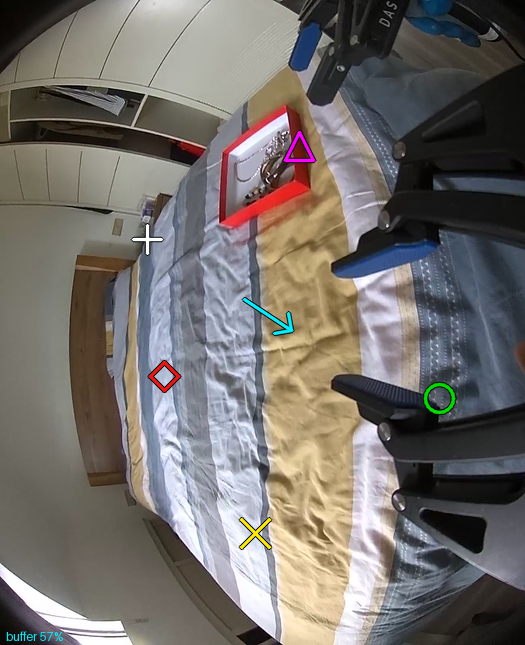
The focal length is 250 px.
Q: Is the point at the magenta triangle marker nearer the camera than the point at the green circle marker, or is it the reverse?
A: I'd say the point at the green circle marker.
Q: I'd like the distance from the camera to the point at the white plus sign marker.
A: The point at the white plus sign marker sits about 117.4 cm away.
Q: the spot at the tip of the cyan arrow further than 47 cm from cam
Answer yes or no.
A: no
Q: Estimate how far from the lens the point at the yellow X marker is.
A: I'd say 38.1 cm.
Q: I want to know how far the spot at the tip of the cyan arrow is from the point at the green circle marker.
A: My estimate is 22.1 cm.
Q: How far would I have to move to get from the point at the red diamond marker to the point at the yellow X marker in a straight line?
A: Roughly 62.7 cm.
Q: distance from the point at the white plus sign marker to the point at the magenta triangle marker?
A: Just about 112.0 cm.
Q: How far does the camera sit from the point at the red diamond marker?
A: That's 83.0 cm.
